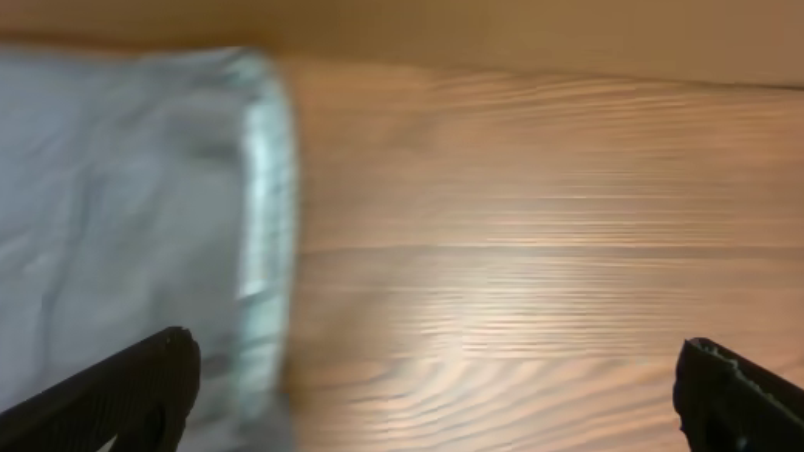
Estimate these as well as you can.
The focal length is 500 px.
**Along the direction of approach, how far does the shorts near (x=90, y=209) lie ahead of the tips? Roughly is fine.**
about 21 cm

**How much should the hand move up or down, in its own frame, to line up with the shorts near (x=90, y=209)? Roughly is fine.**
9 cm down

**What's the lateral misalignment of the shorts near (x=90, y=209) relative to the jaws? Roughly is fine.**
22 cm to the left

